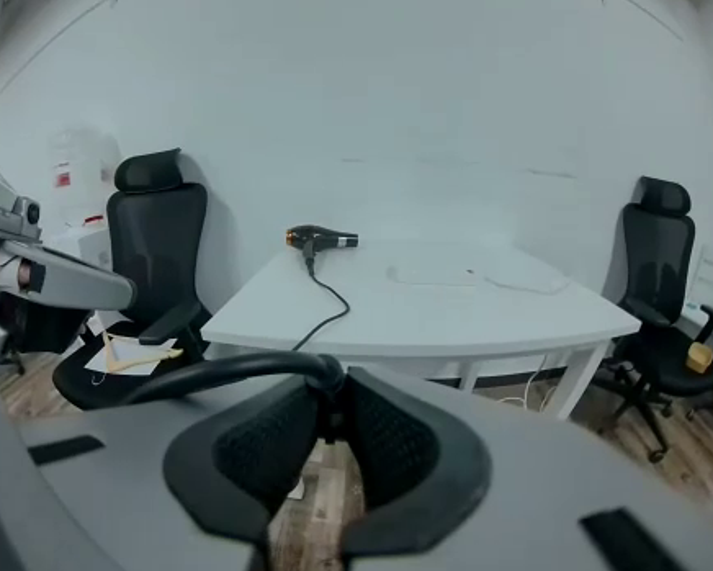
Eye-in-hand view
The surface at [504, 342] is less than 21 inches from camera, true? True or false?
True.
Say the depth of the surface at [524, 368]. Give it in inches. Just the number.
47.9
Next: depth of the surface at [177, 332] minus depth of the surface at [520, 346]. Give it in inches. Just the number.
8.5
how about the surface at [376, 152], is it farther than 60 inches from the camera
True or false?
False.
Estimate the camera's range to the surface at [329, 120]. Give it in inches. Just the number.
29.3
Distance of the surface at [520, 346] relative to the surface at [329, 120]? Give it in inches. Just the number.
33.8
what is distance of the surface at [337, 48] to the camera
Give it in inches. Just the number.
24.8
